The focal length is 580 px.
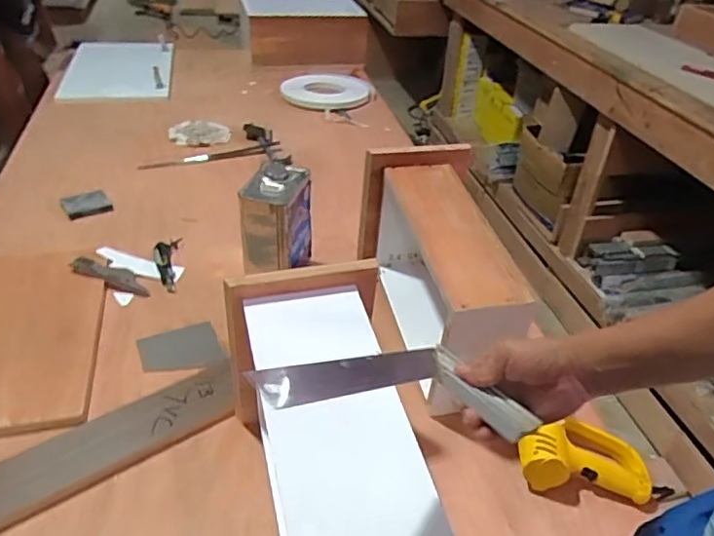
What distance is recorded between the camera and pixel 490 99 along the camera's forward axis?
2.33 metres

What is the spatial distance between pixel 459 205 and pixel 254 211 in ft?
1.34

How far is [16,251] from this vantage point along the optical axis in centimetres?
131.9

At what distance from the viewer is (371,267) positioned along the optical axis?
0.84 metres

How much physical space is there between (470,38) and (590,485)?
1.91 m

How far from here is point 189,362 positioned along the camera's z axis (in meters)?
1.11

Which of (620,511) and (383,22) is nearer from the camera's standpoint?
(620,511)

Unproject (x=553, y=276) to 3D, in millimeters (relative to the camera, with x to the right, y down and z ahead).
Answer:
(649, 27, 1892)

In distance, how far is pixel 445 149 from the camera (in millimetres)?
1163

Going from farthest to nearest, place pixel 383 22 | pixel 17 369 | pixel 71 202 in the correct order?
pixel 383 22, pixel 71 202, pixel 17 369

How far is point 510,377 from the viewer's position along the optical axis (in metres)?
0.55

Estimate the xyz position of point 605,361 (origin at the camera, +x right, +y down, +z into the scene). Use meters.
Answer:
(0.221, 0.083, 0.510)

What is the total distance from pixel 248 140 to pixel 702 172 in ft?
4.08

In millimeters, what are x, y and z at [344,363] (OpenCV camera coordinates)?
(-11, 84, 516)

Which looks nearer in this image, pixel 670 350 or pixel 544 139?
pixel 670 350

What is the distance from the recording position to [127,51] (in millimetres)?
2188

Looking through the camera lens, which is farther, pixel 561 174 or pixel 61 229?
pixel 561 174

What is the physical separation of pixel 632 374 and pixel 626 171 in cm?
128.4

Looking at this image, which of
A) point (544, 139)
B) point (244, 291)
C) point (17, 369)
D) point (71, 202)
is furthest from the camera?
point (544, 139)

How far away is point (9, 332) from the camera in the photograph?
1.30 m

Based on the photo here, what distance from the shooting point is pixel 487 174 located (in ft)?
7.13

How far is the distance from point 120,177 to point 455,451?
1.17 metres

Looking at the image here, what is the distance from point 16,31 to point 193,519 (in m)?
1.98
